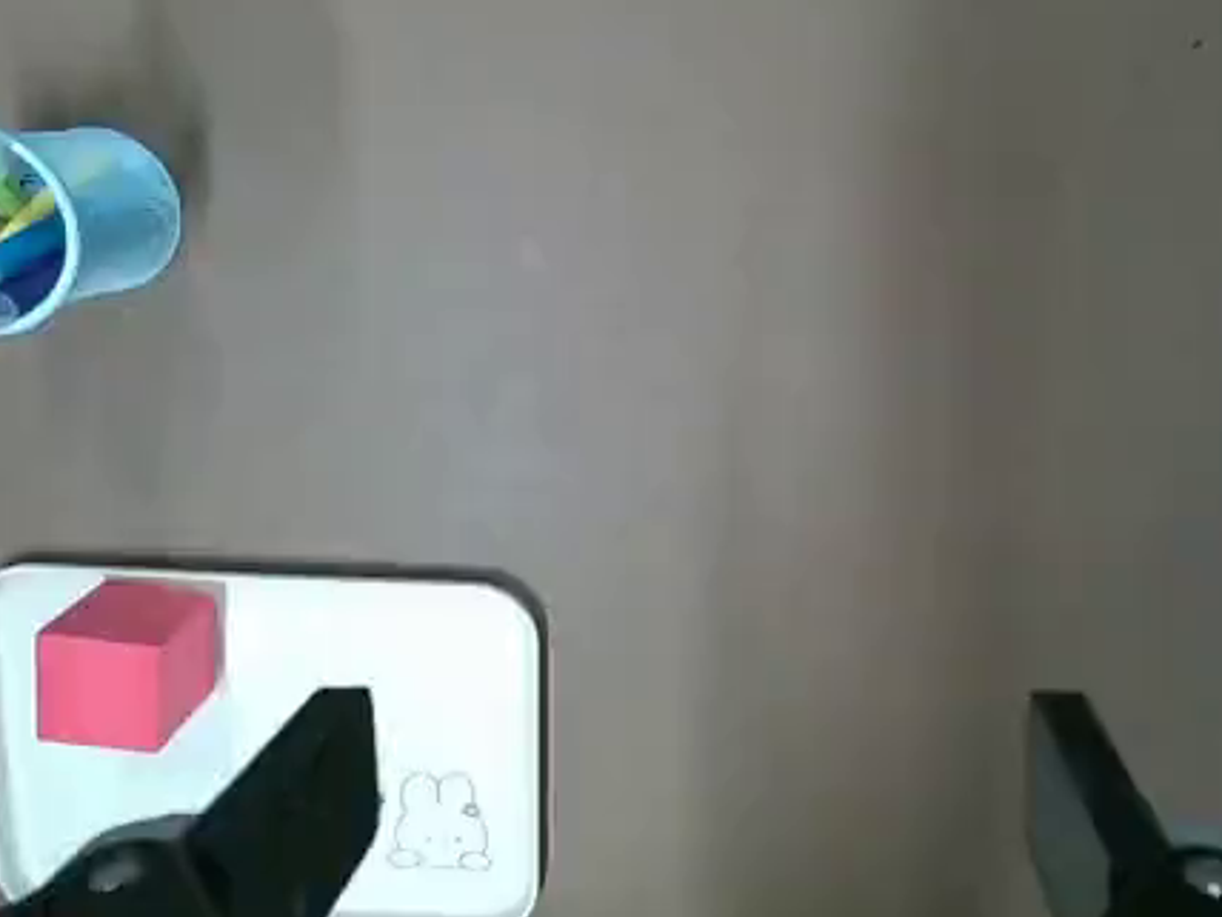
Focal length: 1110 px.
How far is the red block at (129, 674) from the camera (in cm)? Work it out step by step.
Actual size ≈ 8.7 cm
Opposite edges: (129, 581), (129, 749)
Apparent size = 749 − 581 = 168 px
Distance from the camera = focal length × actual size / apparent size = 1110 × 8.7 / 168 = 57.5 cm
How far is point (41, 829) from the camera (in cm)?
62.5
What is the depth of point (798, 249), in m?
0.57
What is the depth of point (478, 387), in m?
0.58
